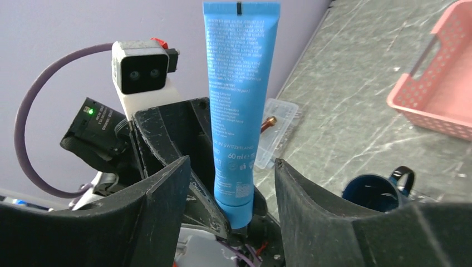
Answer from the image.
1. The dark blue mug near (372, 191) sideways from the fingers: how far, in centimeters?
Roughly 23.4 centimeters right.
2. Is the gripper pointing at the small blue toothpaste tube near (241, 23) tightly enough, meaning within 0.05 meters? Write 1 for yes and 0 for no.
0
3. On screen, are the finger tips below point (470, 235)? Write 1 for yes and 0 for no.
0.
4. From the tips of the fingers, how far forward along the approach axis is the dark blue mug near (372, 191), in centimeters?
Looks like 10.8 centimeters.
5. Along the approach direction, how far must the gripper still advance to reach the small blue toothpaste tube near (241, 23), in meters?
0.039 meters forward.
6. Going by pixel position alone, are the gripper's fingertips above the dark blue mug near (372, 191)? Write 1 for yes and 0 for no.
1.
